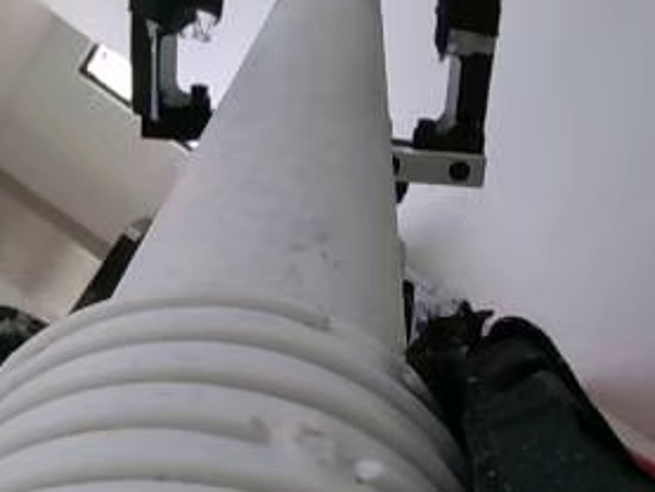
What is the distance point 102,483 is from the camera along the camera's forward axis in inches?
2.50

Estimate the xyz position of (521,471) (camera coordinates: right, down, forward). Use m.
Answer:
(0.014, 0.016, 0.067)

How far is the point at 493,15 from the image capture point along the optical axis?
0.872ft

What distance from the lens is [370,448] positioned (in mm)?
71

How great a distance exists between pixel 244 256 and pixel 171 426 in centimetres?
3.5

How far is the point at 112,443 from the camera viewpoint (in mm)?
66

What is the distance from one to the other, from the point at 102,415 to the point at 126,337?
0.010m

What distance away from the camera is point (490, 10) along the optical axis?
265 millimetres

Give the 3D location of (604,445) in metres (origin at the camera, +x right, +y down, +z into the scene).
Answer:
(0.021, 0.015, 0.071)

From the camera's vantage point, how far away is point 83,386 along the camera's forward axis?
73 mm

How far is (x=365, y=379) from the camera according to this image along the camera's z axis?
77 millimetres

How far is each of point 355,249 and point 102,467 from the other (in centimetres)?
5.2

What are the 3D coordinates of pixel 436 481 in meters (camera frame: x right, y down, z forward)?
(0.008, 0.018, 0.072)

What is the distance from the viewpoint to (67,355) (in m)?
0.078

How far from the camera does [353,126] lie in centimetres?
15.4
